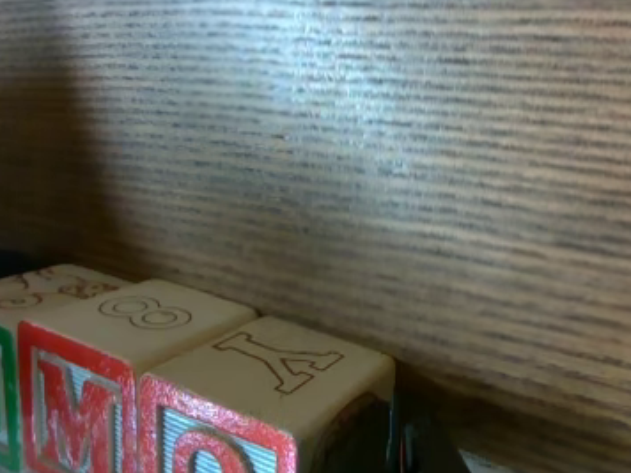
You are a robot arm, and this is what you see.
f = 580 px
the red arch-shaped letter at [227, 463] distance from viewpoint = 8.6 centimetres
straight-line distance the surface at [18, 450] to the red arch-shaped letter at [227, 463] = 5.0 centimetres
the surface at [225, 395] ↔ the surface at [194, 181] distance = 5.1 centimetres
